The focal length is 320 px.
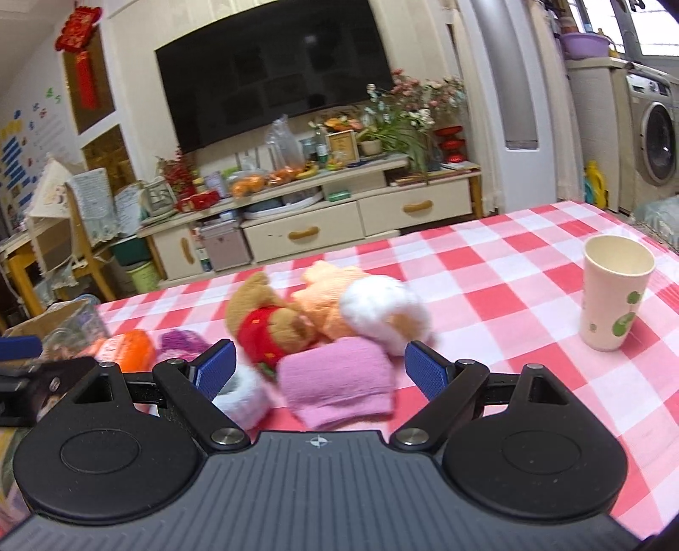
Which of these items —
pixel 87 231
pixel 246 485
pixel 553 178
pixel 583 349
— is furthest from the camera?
pixel 87 231

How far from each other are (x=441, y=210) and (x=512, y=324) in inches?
45.81

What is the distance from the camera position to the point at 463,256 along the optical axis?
1.288 feet

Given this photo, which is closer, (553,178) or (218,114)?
(553,178)

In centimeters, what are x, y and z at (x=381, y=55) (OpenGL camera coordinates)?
(25.6, 102.0, -122.3)

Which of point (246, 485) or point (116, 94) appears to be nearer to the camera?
point (246, 485)

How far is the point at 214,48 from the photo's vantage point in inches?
47.09

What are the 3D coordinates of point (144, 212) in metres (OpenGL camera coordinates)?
(-0.955, 0.321, -1.470)

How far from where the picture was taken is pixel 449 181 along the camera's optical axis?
1.27 meters

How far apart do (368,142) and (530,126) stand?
72.4 centimetres

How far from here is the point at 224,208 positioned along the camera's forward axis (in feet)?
4.28

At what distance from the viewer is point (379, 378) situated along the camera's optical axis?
217 mm

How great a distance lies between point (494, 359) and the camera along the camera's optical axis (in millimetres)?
232

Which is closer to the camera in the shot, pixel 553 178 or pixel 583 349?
pixel 583 349

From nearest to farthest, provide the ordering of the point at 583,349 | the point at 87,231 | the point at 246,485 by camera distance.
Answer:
the point at 246,485 < the point at 583,349 < the point at 87,231

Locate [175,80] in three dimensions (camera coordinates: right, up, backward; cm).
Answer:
(-75.4, 96.8, -125.6)

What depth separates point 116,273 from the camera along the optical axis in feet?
5.02

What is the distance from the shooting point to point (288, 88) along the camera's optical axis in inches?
51.27

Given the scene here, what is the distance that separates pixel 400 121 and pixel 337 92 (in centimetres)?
32.3

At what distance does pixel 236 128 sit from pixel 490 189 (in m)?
1.21

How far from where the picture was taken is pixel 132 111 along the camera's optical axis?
1356 mm

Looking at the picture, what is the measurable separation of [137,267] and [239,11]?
4.696ft

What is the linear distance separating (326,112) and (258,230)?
25.84 inches
